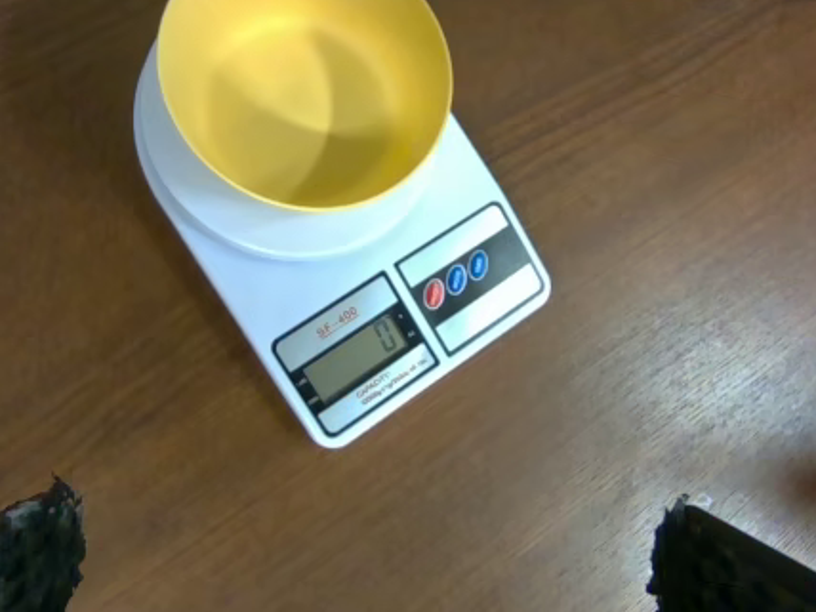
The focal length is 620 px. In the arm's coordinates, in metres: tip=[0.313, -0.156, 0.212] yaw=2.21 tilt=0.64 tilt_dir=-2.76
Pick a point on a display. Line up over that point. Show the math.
Display: at (374, 344)
Spot straight below the gripper: (292, 449)
Gap right in the image ≈ 0.038 m
Gap up in the image ≈ 0.053 m
Image right, in the arm's axes = (cos(yaw), sin(yaw)) = (cos(2.21), sin(2.21)) = (-0.597, 0.803)
Image up, in the arm's axes = (-sin(yaw), cos(yaw)) = (-0.803, -0.597)
Move = gap right × image right + gap up × image up = 0.038 × (-0.597, 0.803) + 0.053 × (-0.803, -0.597) = (-0.065, -0.001) m
Goal = tip + move = (0.313, -0.156) + (-0.065, -0.001) = (0.248, -0.157) m
Distance to move = √((-0.065)² + (-0.001)²) = 0.065 m
Lined up before the move (within 0.02 m)? 0.065 ≥ 0.02, so no
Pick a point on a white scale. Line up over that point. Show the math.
White scale: at (370, 292)
Spot straight below the gripper: (292, 449)
Gap right in the image ≈ 0.036 m
Gap up in the image ≈ 0.078 m
Image right, in the arm's axes = (cos(yaw), sin(yaw)) = (cos(2.21), sin(2.21)) = (-0.597, 0.803)
Image up, in the arm's axes = (-sin(yaw), cos(yaw)) = (-0.803, -0.597)
Move = gap right × image right + gap up × image up = 0.036 × (-0.597, 0.803) + 0.078 × (-0.803, -0.597) = (-0.084, -0.018) m
Goal = tip + move = (0.313, -0.156) + (-0.084, -0.018) = (0.229, -0.174) m
Distance to move = √((-0.084)² + (-0.018)²) = 0.086 m
Lined up before the move (within 0.02 m)? 0.086 ≥ 0.02, so no
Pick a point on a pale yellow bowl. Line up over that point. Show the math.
Pale yellow bowl: at (307, 75)
Spot straight below the gripper: (292, 449)
Gap right in the image ≈ -0.001 m
Gap up in the image ≈ 0.176 m
Image right, in the arm's axes = (cos(yaw), sin(yaw)) = (cos(2.21), sin(2.21)) = (-0.597, 0.803)
Image up, in the arm's axes = (-sin(yaw), cos(yaw)) = (-0.803, -0.597)
Move = gap right × image right + gap up × image up = -0.001 × (-0.597, 0.803) + 0.176 × (-0.803, -0.597) = (-0.141, -0.106) m
Goal = tip + move = (0.313, -0.156) + (-0.141, -0.106) = (0.172, -0.262) m
Distance to move = √((-0.141)² + (-0.106)²) = 0.176 m
Lined up before the move (within 0.02 m)? 0.176 ≥ 0.02, so no
